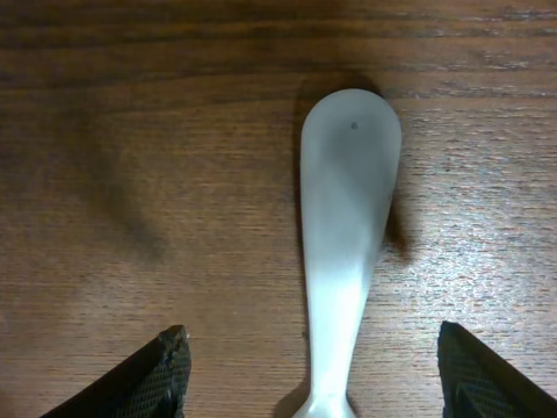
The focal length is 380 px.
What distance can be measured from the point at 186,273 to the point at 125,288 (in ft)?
0.067

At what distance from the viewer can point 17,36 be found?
8.4 cm

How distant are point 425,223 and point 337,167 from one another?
0.032 m

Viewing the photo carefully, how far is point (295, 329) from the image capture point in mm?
121

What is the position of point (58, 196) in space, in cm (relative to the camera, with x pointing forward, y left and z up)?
(10.3, 5.8, 0.3)

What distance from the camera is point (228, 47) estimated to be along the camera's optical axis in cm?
8.1

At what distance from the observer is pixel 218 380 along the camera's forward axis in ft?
0.447

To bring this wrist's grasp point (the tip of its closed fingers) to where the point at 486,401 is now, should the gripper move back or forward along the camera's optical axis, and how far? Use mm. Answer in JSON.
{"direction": "back", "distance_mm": 27}

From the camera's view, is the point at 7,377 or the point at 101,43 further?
the point at 7,377

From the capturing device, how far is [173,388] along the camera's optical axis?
3.42 inches

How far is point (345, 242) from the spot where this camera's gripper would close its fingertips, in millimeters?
28

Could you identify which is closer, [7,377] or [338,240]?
[338,240]

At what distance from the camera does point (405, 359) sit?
12.4cm

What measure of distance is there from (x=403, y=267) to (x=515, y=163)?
4.0 cm

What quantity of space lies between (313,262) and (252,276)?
2.1cm

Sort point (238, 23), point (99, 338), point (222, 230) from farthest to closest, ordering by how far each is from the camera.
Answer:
point (99, 338)
point (222, 230)
point (238, 23)

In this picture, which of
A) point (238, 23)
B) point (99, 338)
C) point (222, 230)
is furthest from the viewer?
point (99, 338)

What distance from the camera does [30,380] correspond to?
143 millimetres

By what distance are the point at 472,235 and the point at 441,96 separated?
4.0 cm

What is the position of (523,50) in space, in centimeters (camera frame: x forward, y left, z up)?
(7.6, -5.2, 3.4)

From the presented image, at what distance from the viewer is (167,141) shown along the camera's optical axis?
0.304ft

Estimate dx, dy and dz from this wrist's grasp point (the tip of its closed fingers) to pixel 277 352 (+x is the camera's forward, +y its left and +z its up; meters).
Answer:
(0.032, 0.006, -0.014)

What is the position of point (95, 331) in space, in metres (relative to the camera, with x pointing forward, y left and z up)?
(0.128, 0.060, -0.040)

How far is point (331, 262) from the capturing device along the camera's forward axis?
0.099 metres

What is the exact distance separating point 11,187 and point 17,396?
0.094 meters

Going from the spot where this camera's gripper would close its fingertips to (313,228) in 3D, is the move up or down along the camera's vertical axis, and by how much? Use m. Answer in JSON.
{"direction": "up", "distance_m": 0.030}

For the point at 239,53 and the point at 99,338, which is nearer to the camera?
the point at 239,53
